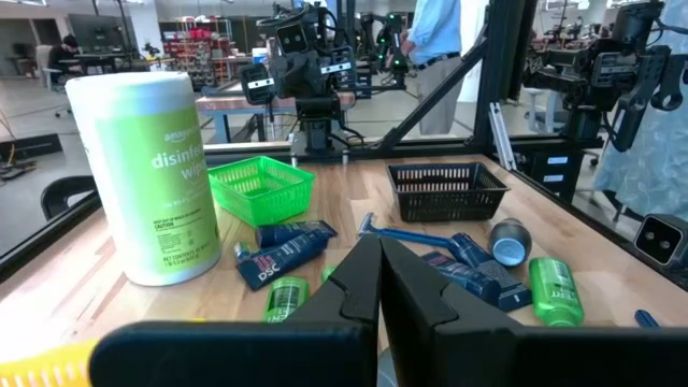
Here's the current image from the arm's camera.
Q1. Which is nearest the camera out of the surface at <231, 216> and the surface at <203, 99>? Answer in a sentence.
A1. When the surface at <231, 216> and the surface at <203, 99> are compared by distance to the camera, the closer is the surface at <231, 216>.

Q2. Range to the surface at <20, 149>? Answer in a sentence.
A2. The depth of the surface at <20, 149> is 388.5 cm.

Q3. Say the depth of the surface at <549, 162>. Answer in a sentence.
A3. Relative to the camera, the surface at <549, 162> sits at a depth of 81.8 cm.

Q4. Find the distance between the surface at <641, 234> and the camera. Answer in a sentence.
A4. The surface at <641, 234> appears at a camera distance of 39.8 cm.

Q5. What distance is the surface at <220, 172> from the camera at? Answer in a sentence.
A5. The camera is separated from the surface at <220, 172> by 58.0 cm.

